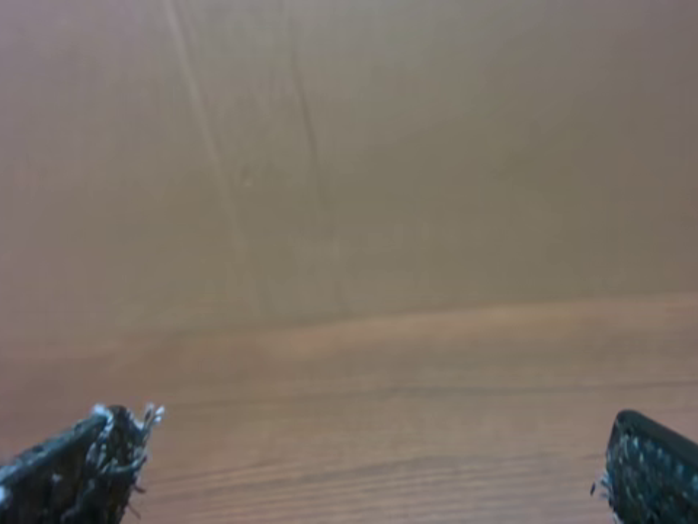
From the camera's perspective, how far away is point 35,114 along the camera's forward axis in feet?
2.143

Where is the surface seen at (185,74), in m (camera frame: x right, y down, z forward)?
(-0.200, -0.230, 0.591)

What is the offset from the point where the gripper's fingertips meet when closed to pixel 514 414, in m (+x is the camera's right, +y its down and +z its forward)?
(0.161, 0.119, 0.371)

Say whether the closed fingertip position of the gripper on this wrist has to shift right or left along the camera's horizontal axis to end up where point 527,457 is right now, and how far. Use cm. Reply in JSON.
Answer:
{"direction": "right", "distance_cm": 15.5}

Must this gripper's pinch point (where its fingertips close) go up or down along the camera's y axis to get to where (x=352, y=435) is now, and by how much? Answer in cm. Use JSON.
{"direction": "down", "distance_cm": 14.5}

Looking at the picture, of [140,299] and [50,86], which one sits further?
[140,299]

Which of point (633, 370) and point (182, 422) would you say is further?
point (182, 422)

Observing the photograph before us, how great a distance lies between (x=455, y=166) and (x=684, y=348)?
0.329 meters

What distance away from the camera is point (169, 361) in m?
0.699

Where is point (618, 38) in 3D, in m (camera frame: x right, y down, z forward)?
(0.289, -0.240, 0.482)

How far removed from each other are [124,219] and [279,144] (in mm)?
267

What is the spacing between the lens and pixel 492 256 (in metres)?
0.620

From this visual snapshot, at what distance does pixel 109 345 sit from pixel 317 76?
54.1 cm

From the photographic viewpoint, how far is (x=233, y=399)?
1.921 ft

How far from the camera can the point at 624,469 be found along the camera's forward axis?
8.6 cm

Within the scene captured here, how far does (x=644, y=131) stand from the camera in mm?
517

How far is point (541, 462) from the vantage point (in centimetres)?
40.8

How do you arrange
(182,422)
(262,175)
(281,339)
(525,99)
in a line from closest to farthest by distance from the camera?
(525,99)
(182,422)
(262,175)
(281,339)

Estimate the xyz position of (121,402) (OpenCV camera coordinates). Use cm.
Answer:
(-29.4, 18.2, 63.1)

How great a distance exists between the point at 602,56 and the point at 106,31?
0.580 metres

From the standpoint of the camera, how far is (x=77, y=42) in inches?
23.64

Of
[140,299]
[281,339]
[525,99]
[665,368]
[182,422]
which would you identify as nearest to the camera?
[665,368]

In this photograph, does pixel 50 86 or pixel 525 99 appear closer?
pixel 525 99

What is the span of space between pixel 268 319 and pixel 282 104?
0.320 meters

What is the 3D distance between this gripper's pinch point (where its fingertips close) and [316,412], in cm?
46.1

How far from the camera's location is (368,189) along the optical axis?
0.612 metres

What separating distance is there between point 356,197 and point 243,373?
0.903 feet
